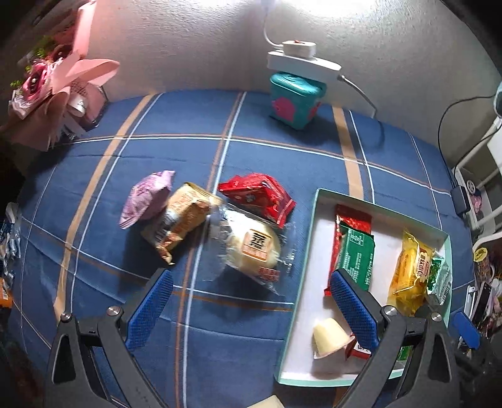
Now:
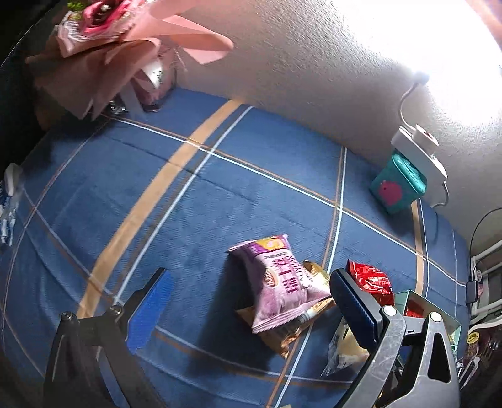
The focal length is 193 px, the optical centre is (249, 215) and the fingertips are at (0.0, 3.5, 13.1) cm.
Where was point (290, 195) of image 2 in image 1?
[182, 143]
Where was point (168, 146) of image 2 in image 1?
[103, 146]
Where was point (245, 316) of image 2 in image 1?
[145, 235]
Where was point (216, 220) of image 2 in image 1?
[130, 179]
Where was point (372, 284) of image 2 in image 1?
[247, 186]
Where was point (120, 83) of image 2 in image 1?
[59, 120]
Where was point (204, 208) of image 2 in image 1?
[123, 175]
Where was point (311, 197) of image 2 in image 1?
[200, 139]
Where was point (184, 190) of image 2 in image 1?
[112, 169]
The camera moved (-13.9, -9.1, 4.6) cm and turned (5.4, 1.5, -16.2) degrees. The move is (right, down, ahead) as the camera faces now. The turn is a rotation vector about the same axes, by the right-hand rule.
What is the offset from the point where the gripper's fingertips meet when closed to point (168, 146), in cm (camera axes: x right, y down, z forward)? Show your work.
Match in image 1: (103, 146)
Lens distortion: too large to triangulate
Depth ≈ 25.5 cm
Right of the camera ≈ -12.0 cm
Down from the camera ≈ -10.2 cm
From the fingertips = (right, down, depth) - fingertips = (-12.0, -10.2, 25.5) - (0.0, 3.5, 13.1) = (-12.0, -13.7, 12.4) cm
Between the fingers? no
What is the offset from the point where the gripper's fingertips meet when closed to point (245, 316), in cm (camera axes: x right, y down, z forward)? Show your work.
Match in image 1: (145, 235)
Lens distortion: too large to triangulate
Depth ≈ 16.7 cm
Right of the camera ≈ -0.5 cm
Down from the camera ≈ 9.6 cm
From the fingertips = (right, down, depth) - fingertips = (-0.5, 9.6, 16.7) - (0.0, 3.5, 13.1) = (-0.5, 6.1, 3.6) cm
Between the fingers? no
